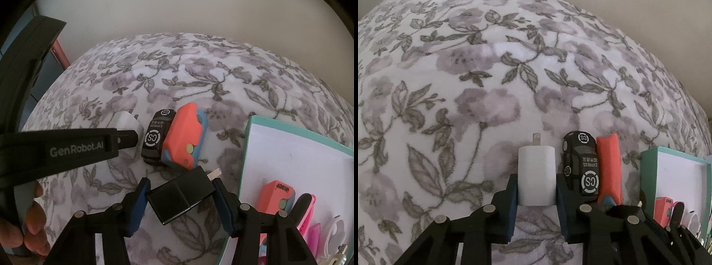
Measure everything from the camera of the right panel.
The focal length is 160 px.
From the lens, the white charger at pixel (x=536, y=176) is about 0.104 meters away.
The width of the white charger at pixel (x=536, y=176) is 0.026 meters.
